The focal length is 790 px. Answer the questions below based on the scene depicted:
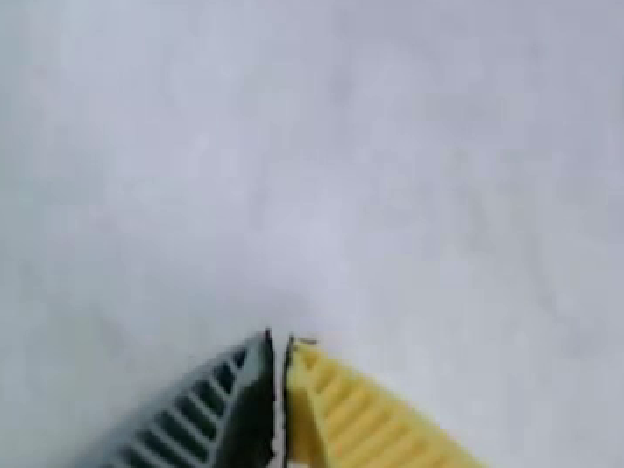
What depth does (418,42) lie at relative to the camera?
0.440 ft

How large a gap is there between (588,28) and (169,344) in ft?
0.29

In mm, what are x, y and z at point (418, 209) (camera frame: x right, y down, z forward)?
(18, -4, 132)

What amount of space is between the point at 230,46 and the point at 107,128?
2.6 centimetres

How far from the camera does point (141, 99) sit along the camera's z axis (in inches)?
5.41

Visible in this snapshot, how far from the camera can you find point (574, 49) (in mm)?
132

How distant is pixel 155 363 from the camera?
0.13 m

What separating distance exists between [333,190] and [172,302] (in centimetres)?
3.3

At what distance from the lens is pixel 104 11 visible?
0.14 meters

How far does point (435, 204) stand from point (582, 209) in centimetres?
2.4

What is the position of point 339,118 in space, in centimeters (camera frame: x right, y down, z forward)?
(0.5, -2.0, 13.4)

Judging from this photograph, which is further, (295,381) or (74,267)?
(74,267)

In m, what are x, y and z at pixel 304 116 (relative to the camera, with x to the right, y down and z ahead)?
(-0.001, -0.020, 0.135)

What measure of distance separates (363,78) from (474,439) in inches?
2.47

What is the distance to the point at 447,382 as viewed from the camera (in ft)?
0.42

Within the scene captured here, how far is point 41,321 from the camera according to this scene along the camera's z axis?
135 mm

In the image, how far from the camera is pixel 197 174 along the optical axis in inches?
5.33

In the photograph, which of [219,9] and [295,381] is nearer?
[295,381]

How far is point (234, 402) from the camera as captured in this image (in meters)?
0.11

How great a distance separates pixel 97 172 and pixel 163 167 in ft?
0.04

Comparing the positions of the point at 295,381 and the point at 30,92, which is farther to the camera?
the point at 30,92
